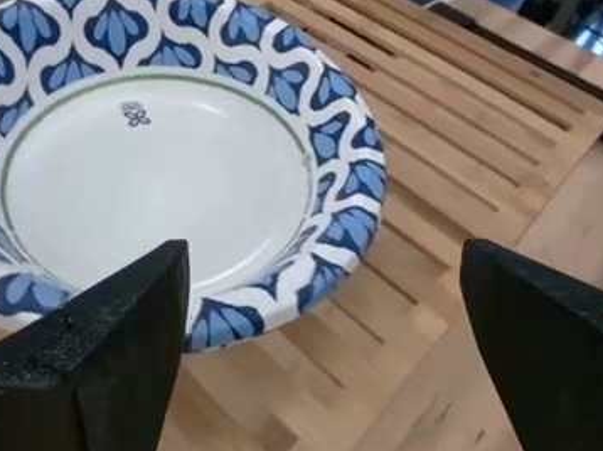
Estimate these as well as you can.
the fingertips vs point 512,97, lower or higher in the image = Lower.
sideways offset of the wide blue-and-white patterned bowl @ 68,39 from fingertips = Left 10.7 centimeters.
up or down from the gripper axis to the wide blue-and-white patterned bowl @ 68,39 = Up.
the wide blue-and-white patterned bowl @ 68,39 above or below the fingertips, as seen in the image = Above.
